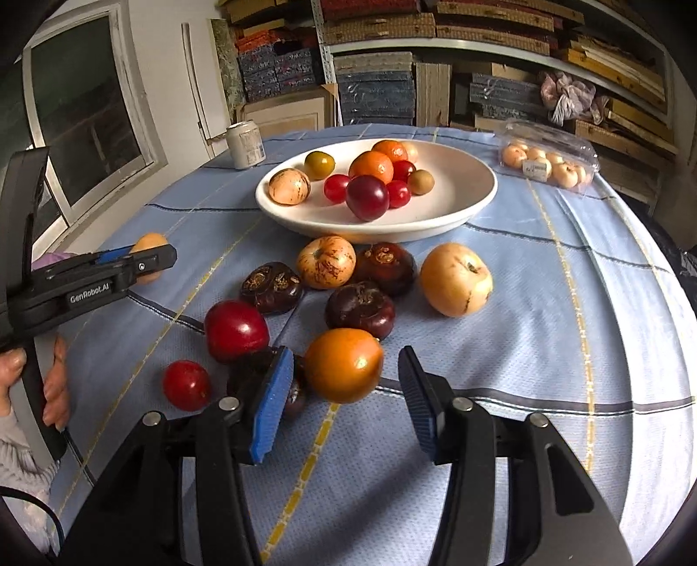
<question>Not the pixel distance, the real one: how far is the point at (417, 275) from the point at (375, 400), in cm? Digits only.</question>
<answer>9.9</answer>
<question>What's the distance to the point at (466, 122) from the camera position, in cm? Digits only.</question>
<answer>102.7</answer>
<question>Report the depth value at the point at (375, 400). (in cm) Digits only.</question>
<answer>13.3</answer>
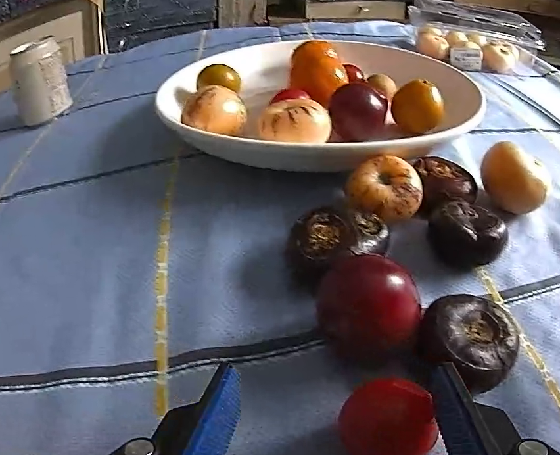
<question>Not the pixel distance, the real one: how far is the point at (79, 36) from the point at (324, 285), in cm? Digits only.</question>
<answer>131.9</answer>
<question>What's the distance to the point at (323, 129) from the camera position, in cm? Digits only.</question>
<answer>23.6</answer>
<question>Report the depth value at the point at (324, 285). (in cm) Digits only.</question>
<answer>14.7</answer>
